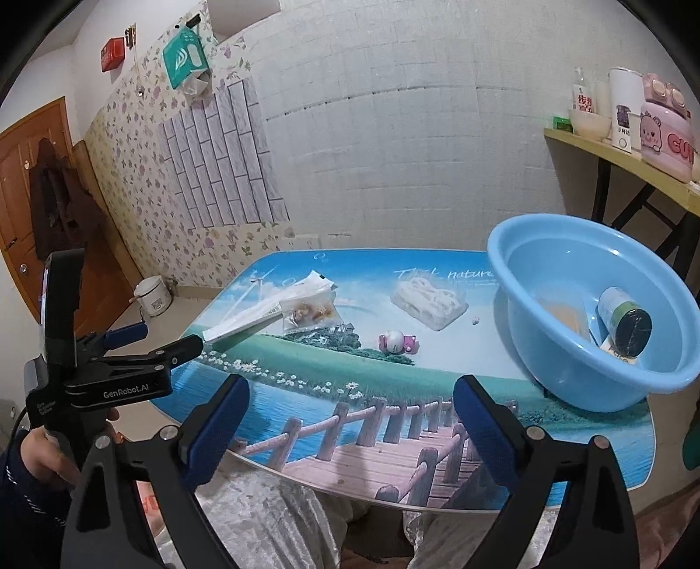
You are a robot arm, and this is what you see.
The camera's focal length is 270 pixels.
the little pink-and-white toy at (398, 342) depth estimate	242 millimetres.
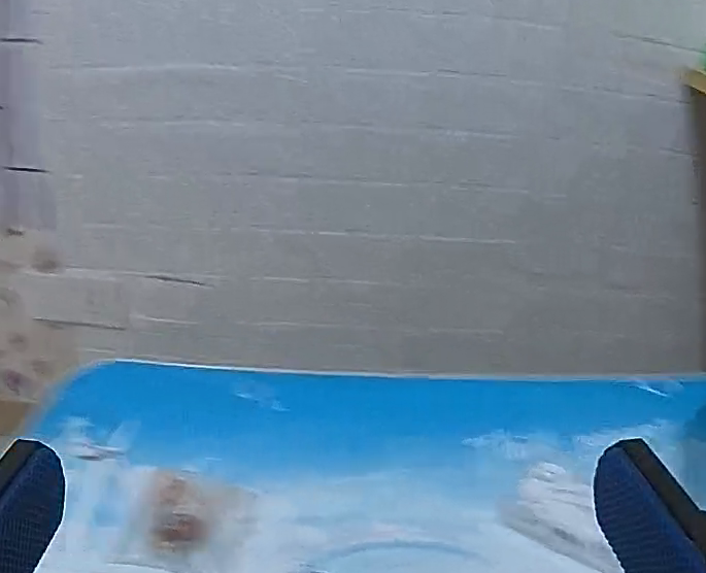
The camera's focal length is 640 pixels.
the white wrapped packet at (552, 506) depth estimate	312 millimetres.
